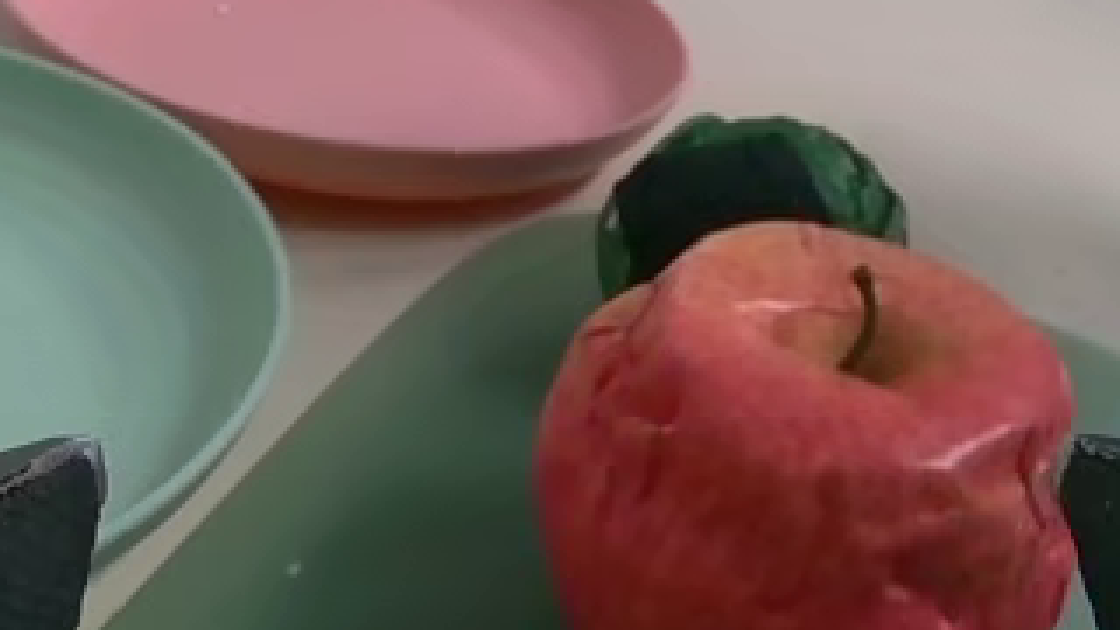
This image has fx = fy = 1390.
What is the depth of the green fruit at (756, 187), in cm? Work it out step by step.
Real size: about 5.3 cm
Edge pixels: (599, 215), (871, 167)
Apparent size = sqrt((871 - 599)^2 + (215 - 167)^2) = 276 px
Distance from the camera = focal length * real size / apparent size = 1390 * 5.3 / 276 = 26.7 cm
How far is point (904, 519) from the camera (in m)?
0.171
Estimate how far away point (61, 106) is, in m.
0.317
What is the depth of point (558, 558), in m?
0.196
